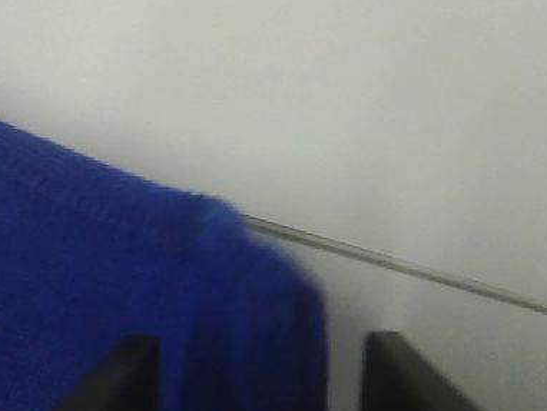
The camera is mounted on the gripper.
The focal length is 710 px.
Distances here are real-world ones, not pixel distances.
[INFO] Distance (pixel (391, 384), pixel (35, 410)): 9.8 centimeters.
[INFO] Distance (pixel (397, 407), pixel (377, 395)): 1.1 centimeters.
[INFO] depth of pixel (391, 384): 10.0 centimeters.
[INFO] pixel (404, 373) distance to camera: 10.1 centimeters.
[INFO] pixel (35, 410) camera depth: 16.4 centimeters.
